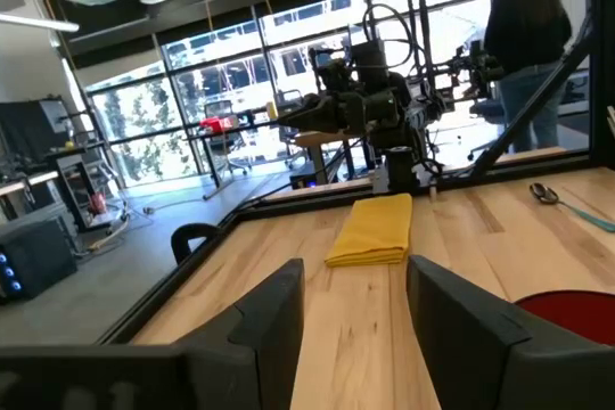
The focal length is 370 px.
What's the remaining forward stroke to the bowl @ (601, 314)?
4.7in.
I'm trying to aim at the bowl @ (601, 314) — tell me the sideways and up/down shift.
Right by 7.4in, down by 4.0in.
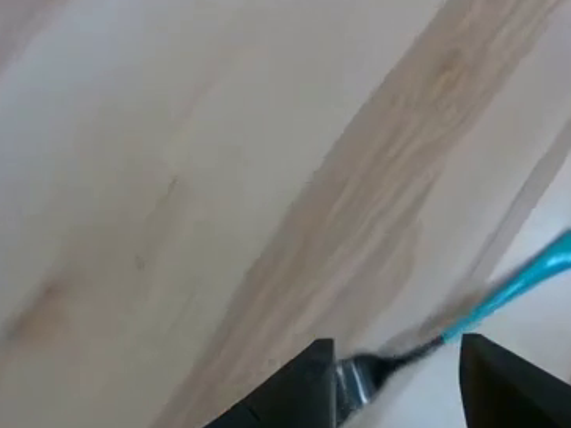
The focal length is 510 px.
What's the remaining forward stroke to the fork @ (471, 322)?
5.3in.
